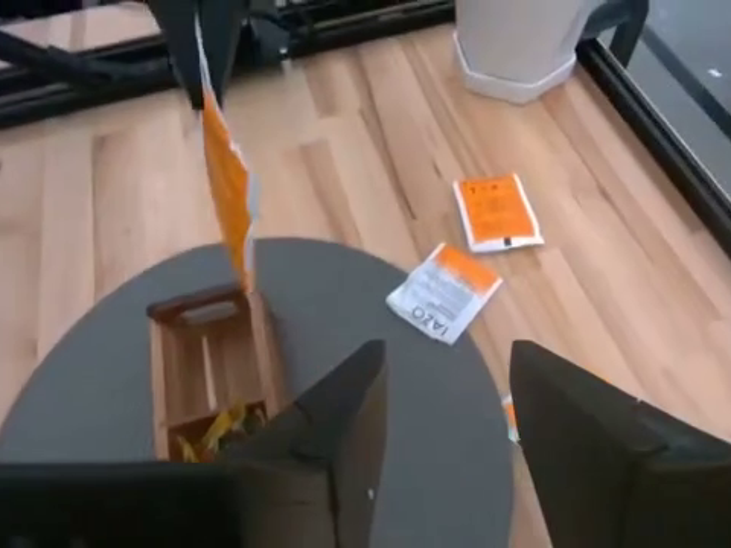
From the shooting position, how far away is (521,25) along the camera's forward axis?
0.426 metres

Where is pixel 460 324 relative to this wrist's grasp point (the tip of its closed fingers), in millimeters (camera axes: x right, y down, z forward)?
(56, 21, 277)

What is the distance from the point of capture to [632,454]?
0.058 metres

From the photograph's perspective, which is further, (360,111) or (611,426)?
(360,111)

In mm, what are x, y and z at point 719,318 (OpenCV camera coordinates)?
(285, 36, 371)

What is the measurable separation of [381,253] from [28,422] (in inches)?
11.78

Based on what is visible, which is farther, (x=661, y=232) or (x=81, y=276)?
(x=81, y=276)

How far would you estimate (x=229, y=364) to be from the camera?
0.389 m

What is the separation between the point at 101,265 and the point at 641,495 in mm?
478

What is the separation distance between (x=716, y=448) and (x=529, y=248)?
37.7cm

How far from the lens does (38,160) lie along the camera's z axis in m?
0.524

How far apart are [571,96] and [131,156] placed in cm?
45.8

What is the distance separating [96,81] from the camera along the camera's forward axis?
1.755 feet

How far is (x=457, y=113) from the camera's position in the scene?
506mm

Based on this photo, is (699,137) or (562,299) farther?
(699,137)

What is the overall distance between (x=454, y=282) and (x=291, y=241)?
0.148m

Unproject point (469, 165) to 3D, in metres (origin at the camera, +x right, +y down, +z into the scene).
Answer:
(0.102, -0.105, 0.470)

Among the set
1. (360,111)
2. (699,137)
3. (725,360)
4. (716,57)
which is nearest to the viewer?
(725,360)

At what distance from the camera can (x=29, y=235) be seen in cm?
47.7

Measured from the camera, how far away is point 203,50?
0.509ft

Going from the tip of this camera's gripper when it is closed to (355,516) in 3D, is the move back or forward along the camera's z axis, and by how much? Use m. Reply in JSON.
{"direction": "back", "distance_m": 0.038}

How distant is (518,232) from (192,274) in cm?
28.4

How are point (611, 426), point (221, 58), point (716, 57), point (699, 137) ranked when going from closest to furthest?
point (611, 426), point (221, 58), point (699, 137), point (716, 57)

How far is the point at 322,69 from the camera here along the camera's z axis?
0.556m

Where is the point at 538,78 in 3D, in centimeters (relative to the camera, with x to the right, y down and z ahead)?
(17.4, -19.7, 48.2)

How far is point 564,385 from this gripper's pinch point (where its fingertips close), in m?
0.032

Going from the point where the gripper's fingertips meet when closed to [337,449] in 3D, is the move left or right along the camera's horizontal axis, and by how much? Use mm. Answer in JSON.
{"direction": "left", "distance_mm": 23}
